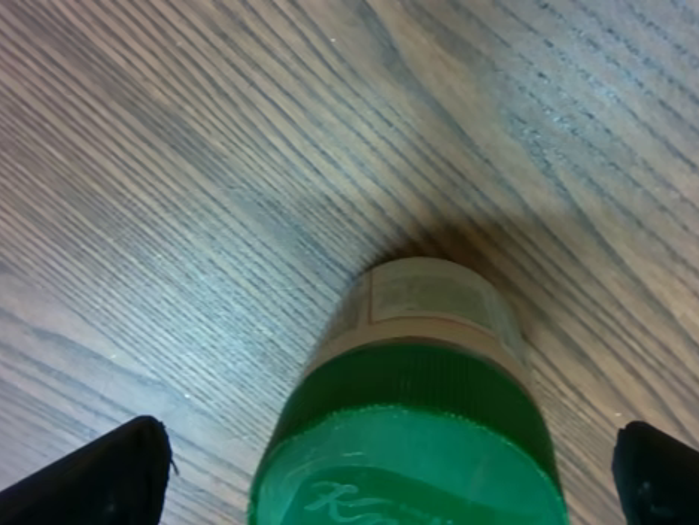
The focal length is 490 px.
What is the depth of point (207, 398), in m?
0.195
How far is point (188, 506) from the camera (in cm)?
21.7
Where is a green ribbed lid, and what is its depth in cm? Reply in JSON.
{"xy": [410, 455], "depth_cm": 8.4}
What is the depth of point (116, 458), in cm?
7.8
